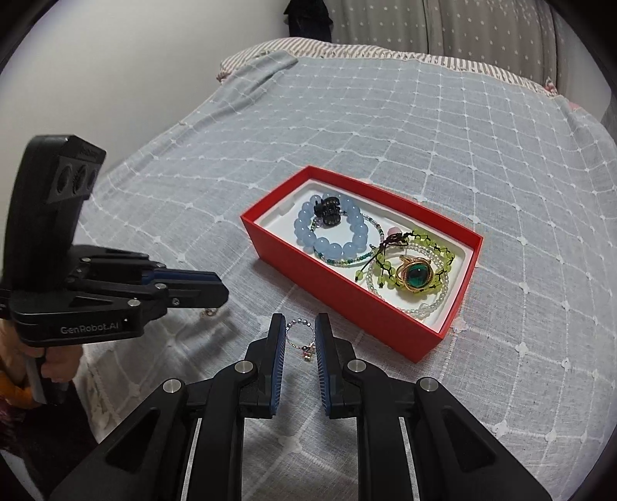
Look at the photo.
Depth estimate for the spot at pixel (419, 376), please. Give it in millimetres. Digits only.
140
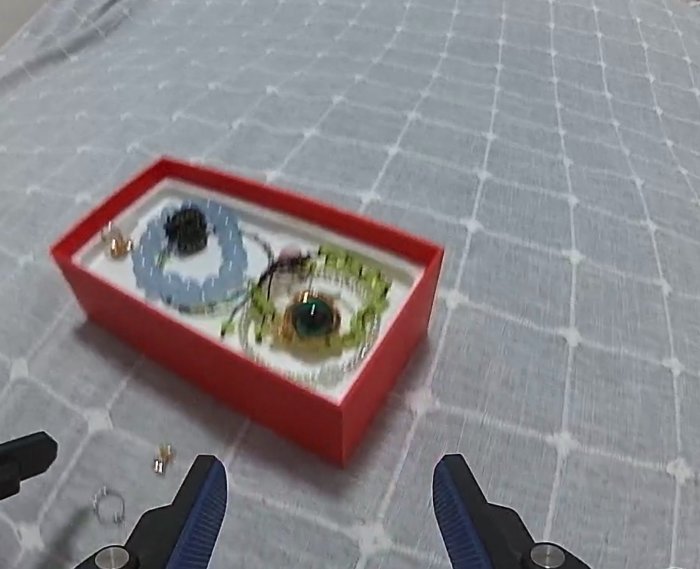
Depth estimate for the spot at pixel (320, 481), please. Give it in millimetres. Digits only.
187
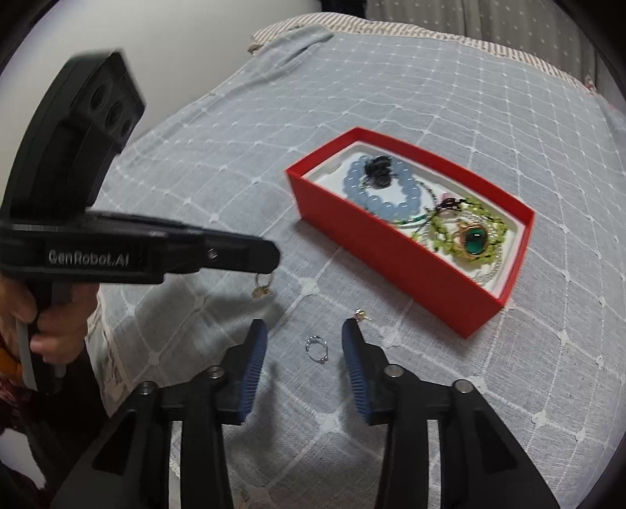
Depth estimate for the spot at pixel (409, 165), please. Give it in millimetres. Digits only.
179
